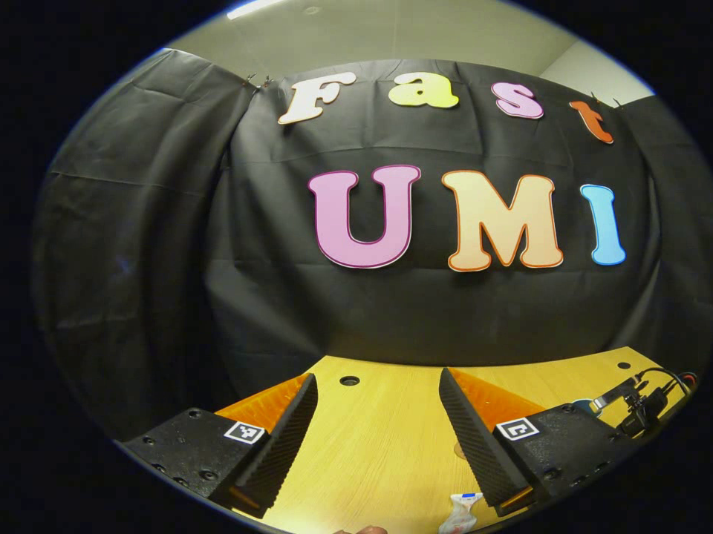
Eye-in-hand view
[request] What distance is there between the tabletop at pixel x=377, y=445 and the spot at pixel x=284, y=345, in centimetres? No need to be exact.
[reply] ~47 cm
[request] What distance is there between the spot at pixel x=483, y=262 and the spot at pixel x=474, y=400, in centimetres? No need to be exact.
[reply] ~53 cm
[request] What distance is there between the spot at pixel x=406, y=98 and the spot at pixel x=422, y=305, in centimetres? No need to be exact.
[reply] ~75 cm
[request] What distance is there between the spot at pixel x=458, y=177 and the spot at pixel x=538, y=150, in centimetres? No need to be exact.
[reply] ~31 cm
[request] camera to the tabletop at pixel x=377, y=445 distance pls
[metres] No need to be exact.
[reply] ~0.30 m
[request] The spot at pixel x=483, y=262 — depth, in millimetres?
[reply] ~540 mm
